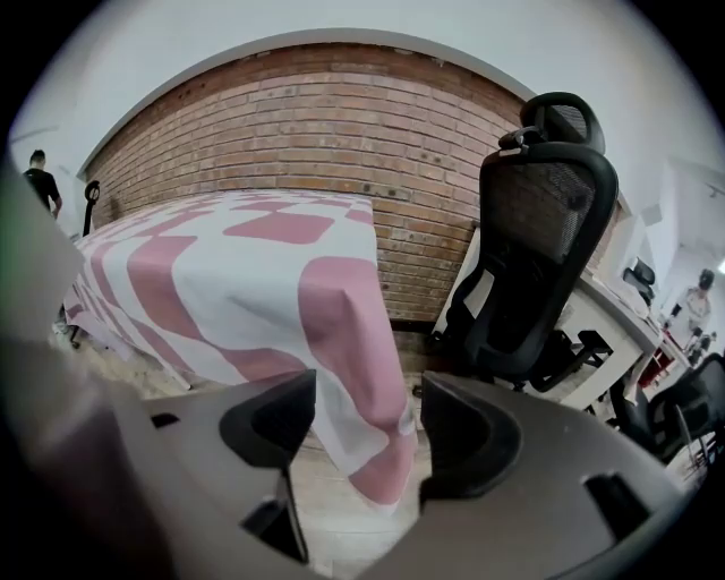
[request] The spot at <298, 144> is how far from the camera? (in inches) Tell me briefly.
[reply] About 22.6 inches from the camera.
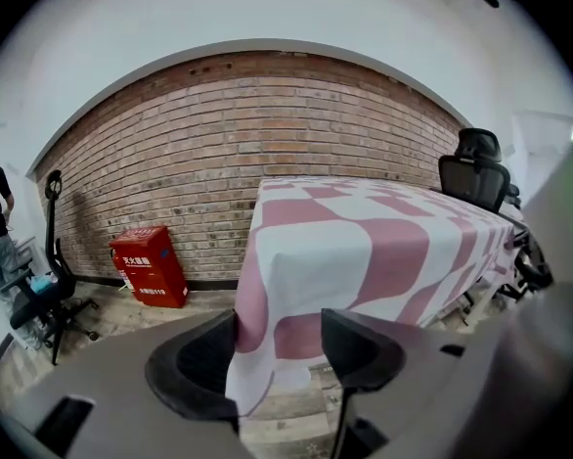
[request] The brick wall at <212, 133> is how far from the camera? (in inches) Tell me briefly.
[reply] About 25.2 inches from the camera.
